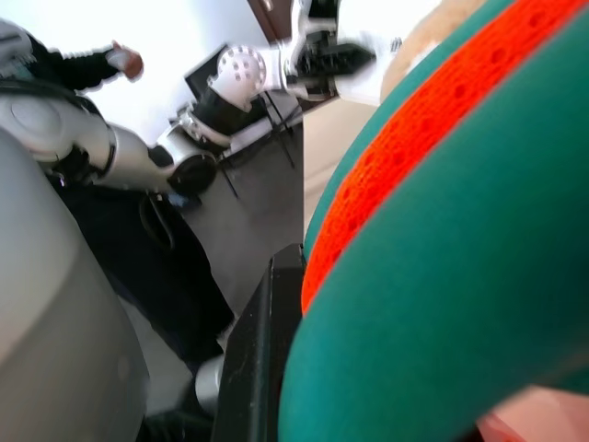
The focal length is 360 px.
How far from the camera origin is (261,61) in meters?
0.401

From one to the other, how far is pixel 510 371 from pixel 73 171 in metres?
0.376

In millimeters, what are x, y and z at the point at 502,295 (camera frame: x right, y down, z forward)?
(28, 10, 47)

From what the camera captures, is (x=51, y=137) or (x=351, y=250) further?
(x=51, y=137)

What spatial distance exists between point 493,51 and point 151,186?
0.408 meters

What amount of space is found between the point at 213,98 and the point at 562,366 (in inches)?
15.99

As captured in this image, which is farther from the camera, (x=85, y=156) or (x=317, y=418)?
(x=85, y=156)

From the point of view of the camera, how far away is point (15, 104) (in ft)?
0.939

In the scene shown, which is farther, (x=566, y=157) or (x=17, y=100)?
(x=17, y=100)

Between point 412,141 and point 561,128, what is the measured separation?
1.7 cm

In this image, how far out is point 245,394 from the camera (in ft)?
0.199

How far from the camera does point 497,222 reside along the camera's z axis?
0.045m

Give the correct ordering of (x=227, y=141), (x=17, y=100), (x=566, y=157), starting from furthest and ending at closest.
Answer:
1. (x=227, y=141)
2. (x=17, y=100)
3. (x=566, y=157)

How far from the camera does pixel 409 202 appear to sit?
2.01 inches

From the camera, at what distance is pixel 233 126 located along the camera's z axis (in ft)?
1.398

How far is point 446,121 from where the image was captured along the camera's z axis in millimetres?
49

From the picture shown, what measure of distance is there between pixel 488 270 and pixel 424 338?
0.039 ft

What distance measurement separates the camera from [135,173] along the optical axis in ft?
1.258

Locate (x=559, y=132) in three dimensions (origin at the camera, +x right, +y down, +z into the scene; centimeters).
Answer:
(3.1, -1.0, 4.2)

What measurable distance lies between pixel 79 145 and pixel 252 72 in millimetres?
191

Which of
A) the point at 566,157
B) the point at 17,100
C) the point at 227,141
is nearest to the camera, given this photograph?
the point at 566,157

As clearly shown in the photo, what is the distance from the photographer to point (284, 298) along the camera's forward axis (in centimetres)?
7.0

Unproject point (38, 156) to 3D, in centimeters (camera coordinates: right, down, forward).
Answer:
(-21.2, -5.5, 30.2)
